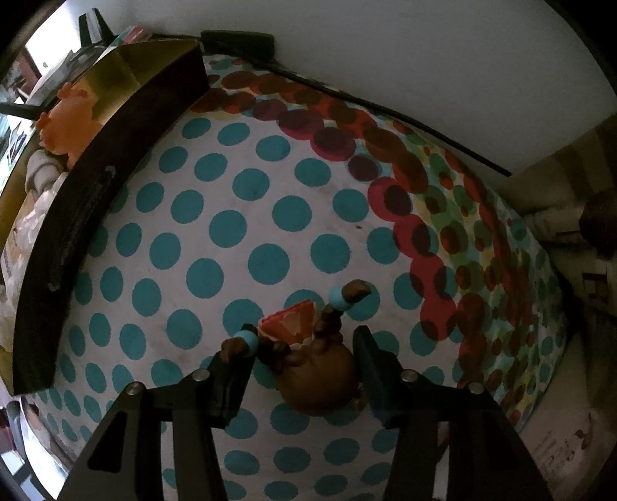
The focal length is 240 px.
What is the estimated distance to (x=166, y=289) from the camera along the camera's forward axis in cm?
12.5

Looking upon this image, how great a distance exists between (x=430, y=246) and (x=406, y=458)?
13.7 centimetres

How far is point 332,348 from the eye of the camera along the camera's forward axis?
0.324 feet

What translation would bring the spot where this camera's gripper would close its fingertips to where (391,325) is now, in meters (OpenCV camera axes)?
(0.053, 0.001, 0.005)

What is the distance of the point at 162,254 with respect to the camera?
0.420 ft

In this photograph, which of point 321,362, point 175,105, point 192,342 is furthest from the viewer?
point 175,105

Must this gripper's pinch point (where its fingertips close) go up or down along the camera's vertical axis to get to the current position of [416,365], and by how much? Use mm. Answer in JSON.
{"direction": "down", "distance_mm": 29}

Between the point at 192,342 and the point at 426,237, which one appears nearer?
the point at 192,342

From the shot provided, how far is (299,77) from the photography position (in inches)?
6.29

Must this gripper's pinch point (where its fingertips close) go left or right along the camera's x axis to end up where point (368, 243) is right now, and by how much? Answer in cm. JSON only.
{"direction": "right", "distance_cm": 3.9}

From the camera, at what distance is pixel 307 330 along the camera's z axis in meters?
0.102

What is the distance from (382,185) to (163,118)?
0.597 ft

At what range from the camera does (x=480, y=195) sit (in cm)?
16.2

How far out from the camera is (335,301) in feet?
0.306

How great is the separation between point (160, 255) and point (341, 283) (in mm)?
112

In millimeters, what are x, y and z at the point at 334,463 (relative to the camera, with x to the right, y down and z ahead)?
(20, 129, 115)

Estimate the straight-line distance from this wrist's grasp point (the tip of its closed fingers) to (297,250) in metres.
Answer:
0.045

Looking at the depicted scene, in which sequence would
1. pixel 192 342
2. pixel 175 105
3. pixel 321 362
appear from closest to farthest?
1. pixel 321 362
2. pixel 192 342
3. pixel 175 105

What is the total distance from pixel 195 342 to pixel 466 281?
0.187 m

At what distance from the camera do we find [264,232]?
0.448 feet

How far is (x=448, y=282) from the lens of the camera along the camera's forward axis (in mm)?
144

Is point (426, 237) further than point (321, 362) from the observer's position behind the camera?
Yes

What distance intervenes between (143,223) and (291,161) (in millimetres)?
108

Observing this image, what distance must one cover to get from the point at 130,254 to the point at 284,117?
5.77 inches

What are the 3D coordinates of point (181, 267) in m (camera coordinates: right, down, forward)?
(-0.074, 0.001, 0.128)

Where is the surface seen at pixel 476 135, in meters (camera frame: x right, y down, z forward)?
(0.151, -0.116, 0.144)

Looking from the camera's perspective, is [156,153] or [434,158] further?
[434,158]
